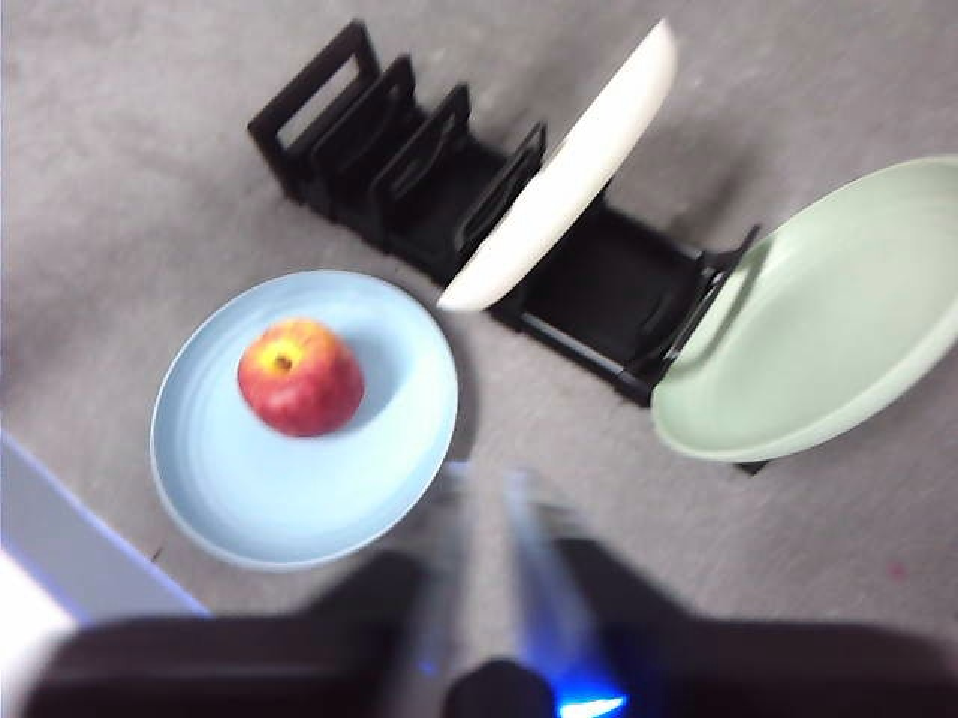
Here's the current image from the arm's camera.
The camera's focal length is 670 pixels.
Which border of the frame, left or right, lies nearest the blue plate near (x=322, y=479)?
Left.
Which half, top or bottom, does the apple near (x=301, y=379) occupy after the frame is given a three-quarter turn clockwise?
Bottom.
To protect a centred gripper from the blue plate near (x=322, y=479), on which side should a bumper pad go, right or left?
Left.
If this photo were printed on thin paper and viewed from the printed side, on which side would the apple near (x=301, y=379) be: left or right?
Left.
